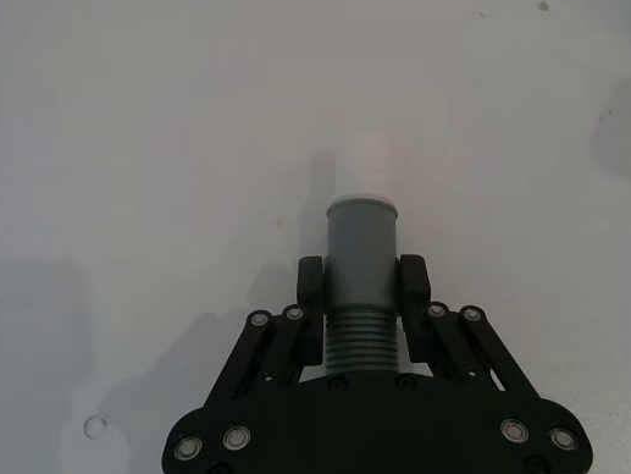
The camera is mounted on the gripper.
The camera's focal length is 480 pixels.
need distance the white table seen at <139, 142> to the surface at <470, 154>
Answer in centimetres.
16.3
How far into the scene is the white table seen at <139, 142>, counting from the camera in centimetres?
24.2
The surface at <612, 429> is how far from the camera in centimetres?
17.5
